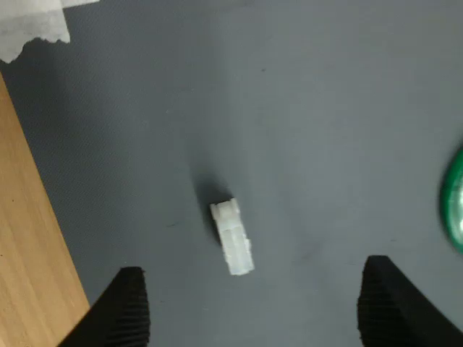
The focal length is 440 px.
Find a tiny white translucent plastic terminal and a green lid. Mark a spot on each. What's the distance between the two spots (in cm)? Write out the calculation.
Tiny white translucent plastic terminal: at (235, 241), depth ~ 18.6 cm
Green lid: at (452, 187), depth ~ 21.1 cm
Offset in the image plane ~ 10.6 cm
Depth offset = 21.1 - 18.6 = 2.5 cm
Straight-line distance = sqrt(offset in the image plane**2 + depth offset**2) = sqrt(10.6**2 + 2.5**2) = 10.9 cm
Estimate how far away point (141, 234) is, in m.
0.20
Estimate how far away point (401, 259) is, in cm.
22.2
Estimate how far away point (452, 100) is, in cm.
19.8
